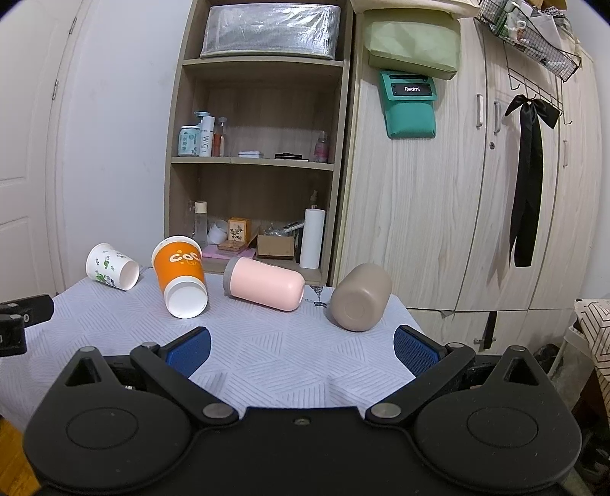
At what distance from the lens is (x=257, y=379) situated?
10.58 inches

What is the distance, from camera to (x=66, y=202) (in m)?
1.050

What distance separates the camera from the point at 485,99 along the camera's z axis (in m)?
0.572

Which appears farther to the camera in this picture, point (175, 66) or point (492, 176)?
point (175, 66)

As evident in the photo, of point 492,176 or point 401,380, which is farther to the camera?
point 492,176

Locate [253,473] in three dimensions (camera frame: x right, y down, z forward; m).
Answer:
(-0.009, 0.037, 0.040)

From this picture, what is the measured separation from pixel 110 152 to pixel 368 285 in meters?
1.268

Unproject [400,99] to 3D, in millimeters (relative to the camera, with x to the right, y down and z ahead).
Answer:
(227, -386, 556)

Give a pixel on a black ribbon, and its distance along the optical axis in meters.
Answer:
(528, 172), 0.533 meters

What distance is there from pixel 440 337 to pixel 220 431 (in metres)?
0.907

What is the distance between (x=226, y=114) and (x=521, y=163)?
97.0 cm

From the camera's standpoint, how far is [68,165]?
99.0 centimetres

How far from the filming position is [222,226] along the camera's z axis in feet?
3.227

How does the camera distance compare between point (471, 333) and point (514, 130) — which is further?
point (471, 333)

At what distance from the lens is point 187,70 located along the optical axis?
0.644m

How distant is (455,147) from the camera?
625mm

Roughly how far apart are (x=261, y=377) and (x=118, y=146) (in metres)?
1.244

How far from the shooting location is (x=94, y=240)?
112.4cm
